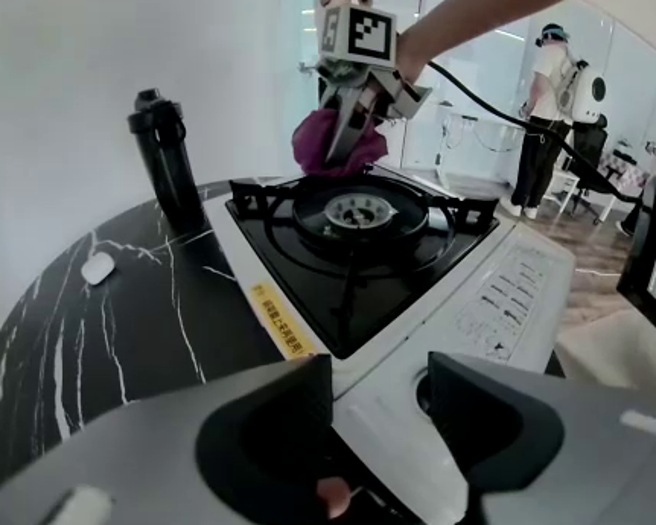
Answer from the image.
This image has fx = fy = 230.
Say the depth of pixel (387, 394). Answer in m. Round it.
Around 0.10 metres
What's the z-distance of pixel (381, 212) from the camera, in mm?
Around 218 millimetres
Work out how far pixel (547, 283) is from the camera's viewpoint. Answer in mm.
Around 125 millimetres
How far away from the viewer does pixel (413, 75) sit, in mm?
Around 214 millimetres
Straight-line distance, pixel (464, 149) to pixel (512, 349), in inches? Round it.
Around 118 inches
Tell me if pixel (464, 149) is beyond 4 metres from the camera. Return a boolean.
False
